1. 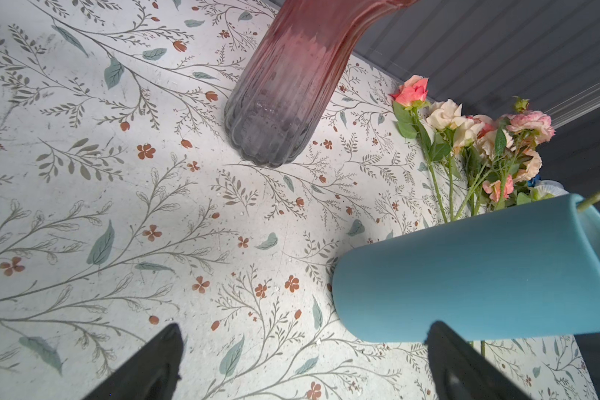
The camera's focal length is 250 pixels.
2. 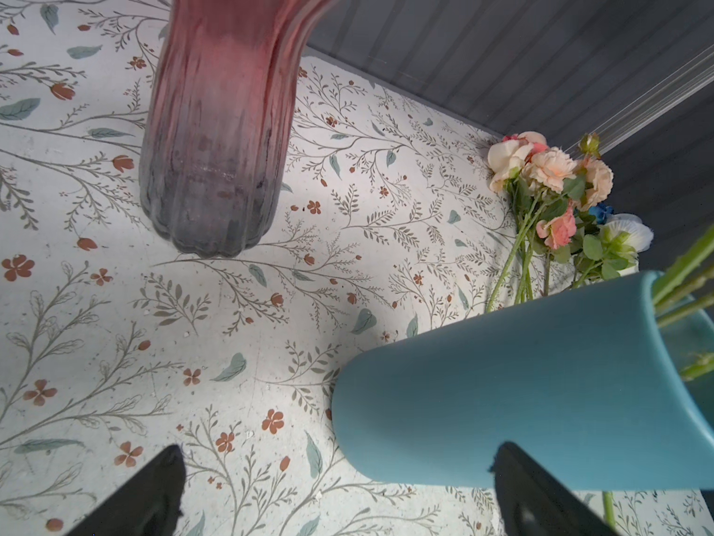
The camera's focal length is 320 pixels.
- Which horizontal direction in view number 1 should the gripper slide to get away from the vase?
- left
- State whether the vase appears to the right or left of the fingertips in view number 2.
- left
